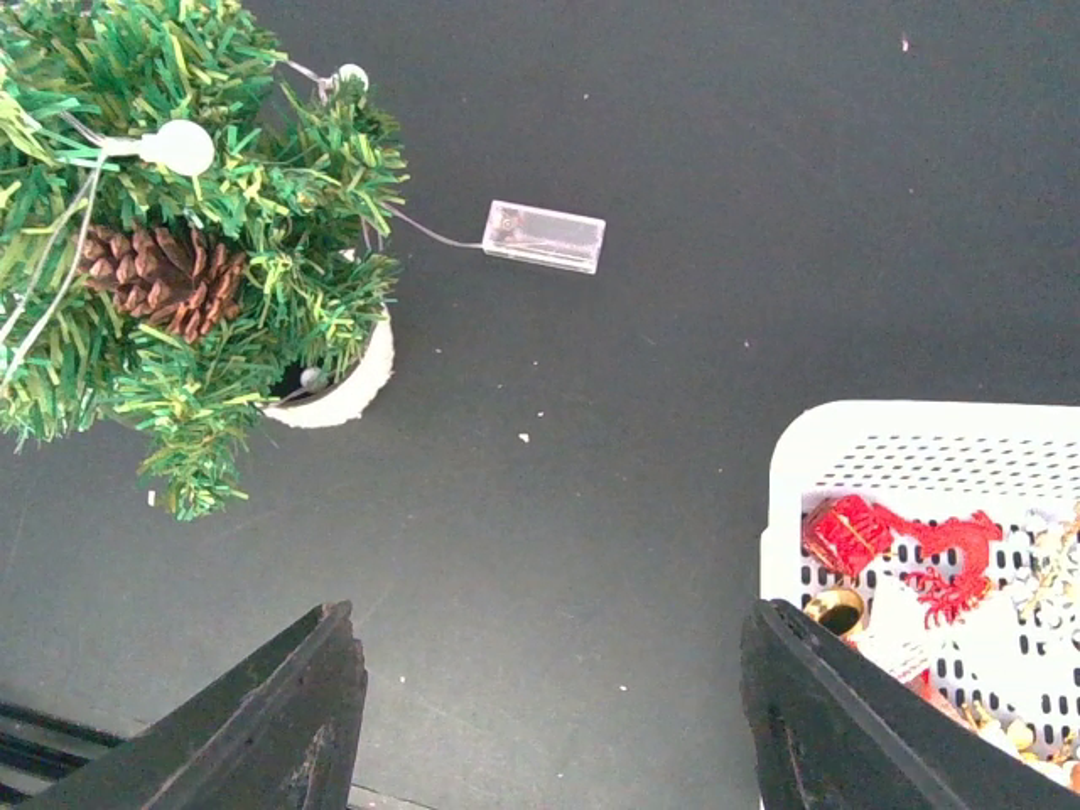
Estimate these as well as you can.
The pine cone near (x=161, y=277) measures 1.2 in across.
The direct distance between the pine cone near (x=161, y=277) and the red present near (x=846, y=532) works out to 13.5 in.
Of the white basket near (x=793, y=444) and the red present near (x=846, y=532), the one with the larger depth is the red present.
